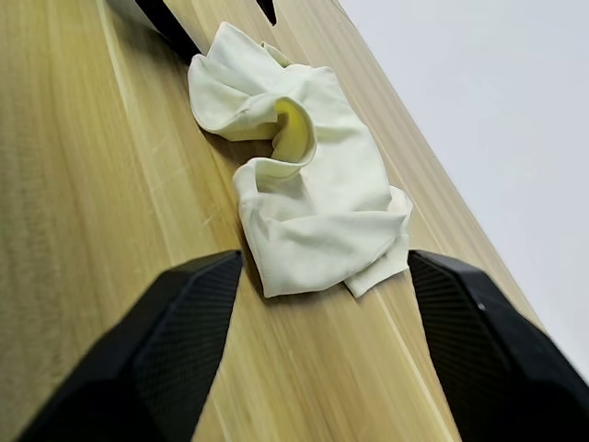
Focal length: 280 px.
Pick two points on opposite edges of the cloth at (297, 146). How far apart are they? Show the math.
Actual span ≈ 26.6 cm
Endpoints: (257, 44), (356, 296)
Apparent span = √((356 − 257)² + (296 − 44)²) = 271 px
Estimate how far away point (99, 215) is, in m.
0.150
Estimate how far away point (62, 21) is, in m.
0.193
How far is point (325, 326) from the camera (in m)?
0.209
